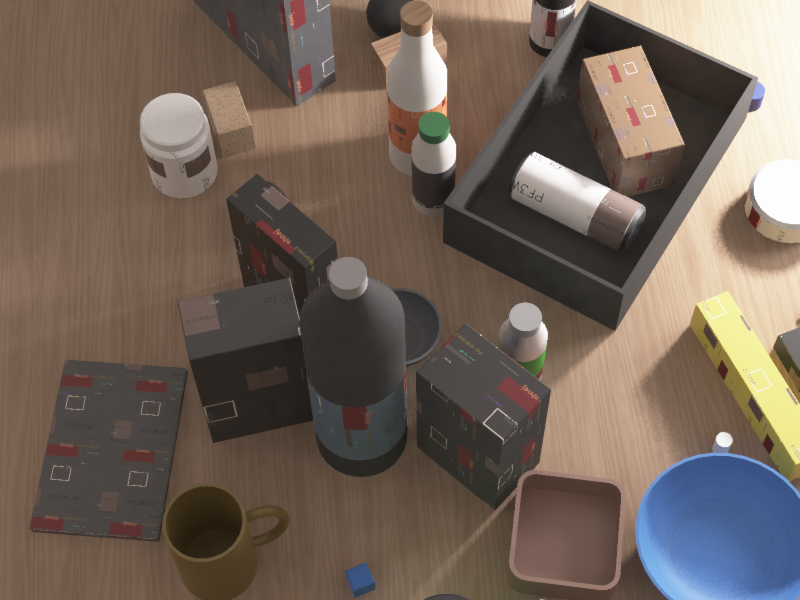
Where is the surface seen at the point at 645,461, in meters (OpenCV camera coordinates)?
(0.234, 0.154, 1.494)

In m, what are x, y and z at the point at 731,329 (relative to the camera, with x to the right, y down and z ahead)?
(0.320, 0.028, 1.513)

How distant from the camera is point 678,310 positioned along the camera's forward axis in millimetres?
1573

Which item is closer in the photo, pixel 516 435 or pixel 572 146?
pixel 516 435

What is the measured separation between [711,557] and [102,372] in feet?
1.999

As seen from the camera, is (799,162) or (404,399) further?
(799,162)

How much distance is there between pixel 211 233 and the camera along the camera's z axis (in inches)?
63.97

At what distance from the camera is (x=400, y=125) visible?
1.584 metres

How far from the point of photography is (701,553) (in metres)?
1.445

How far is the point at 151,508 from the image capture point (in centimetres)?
146.8

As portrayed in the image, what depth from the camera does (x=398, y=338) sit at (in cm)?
129.8

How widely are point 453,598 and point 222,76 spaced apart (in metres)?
0.684

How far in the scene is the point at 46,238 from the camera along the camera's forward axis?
1.625 meters

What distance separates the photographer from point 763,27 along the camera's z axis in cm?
174.6

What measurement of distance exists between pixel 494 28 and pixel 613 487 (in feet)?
1.874

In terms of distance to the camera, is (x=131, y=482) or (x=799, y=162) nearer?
(x=131, y=482)

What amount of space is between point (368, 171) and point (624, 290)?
1.055ft
